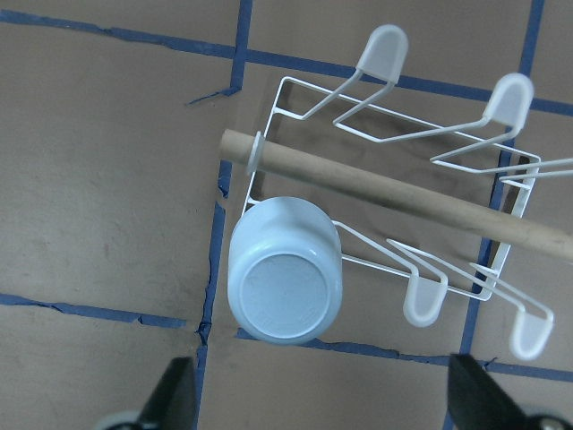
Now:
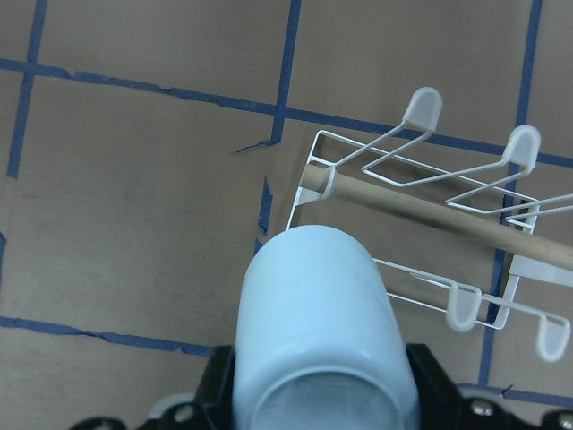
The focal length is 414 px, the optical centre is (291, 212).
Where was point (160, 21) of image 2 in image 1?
out of view
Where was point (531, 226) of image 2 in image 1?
[529, 187]
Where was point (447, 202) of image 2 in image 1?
[432, 159]
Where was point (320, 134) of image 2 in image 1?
[286, 81]
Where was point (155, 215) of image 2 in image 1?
[102, 177]
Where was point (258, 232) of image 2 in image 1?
[217, 195]
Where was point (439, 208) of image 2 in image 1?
[393, 184]
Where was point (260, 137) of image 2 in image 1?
[217, 85]
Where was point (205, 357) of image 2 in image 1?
[163, 329]
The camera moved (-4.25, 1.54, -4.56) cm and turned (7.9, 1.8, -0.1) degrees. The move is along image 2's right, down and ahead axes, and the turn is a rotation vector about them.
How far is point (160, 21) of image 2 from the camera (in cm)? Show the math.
In image 1: out of view, so can't triangulate
Depth by eye ≈ 39.4 cm
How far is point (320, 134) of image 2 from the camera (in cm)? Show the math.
In image 1: (286, 81)
Lens distortion: small
Corrected for the turn = (286, 81) rotated by (-7.9, -1.8, 0.1) degrees = (274, 141)
Disparity in x = 274 − 320 = -46 px
Pixels from centre = 274 − 291 = -17 px
Depth = (focal length × move right − pixels from centre × move ahead) / disparity = (414 × (-4.25) − (-17) × (-4.56)) / (-46) = (-1759.5 − 77.52) / (-46) = -1837.02 / (-46) = 39.9 cm
